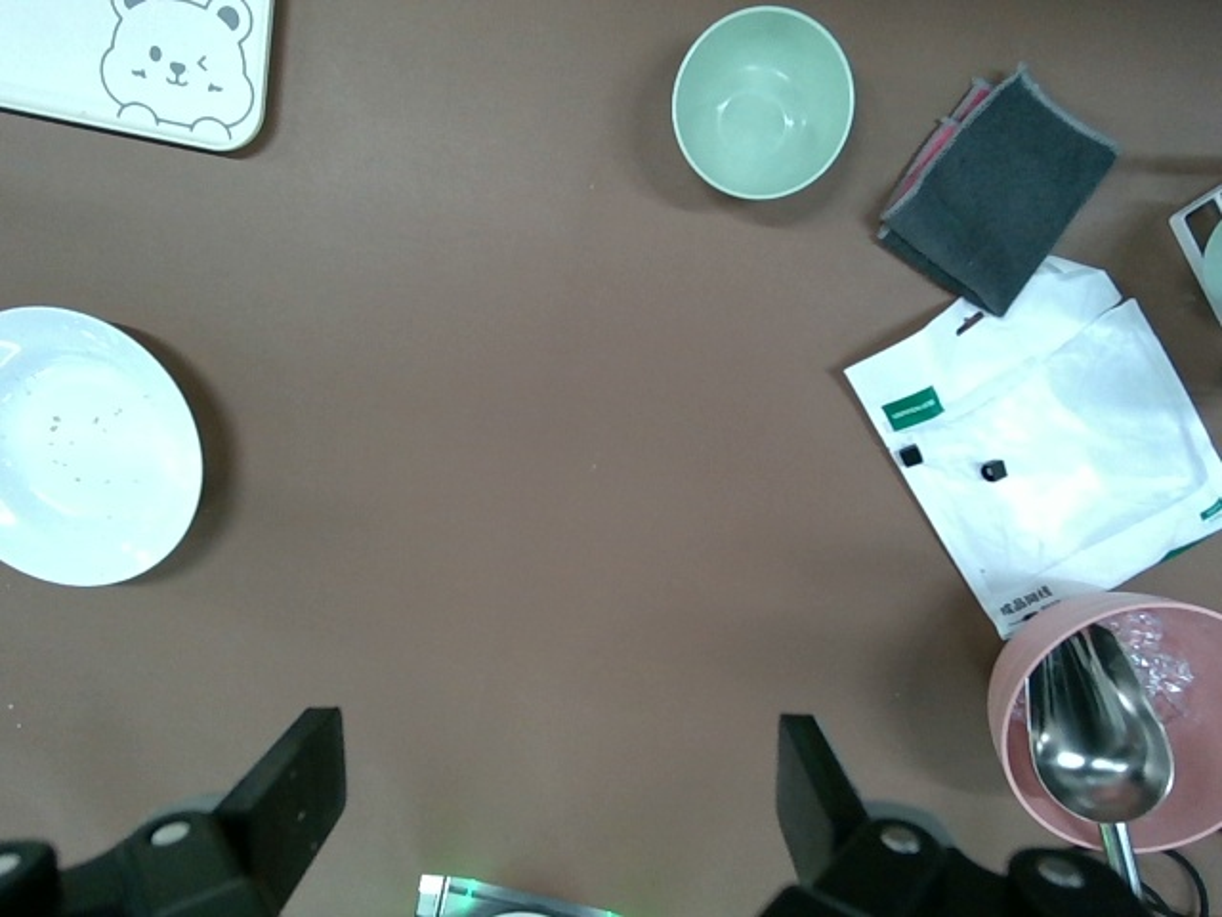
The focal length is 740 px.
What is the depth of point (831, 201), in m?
0.55
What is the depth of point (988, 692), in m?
0.62
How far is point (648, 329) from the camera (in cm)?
57.1
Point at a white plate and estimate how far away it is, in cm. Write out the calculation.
Location: (100, 440)
Edges: (101, 321), (101, 583)
Span in pixels = 583 - 321 = 262 px
Real span ~ 21.0 cm
Distance = focal length * real span / span in pixels = 740 * 21.0 / 262 = 59.3 cm
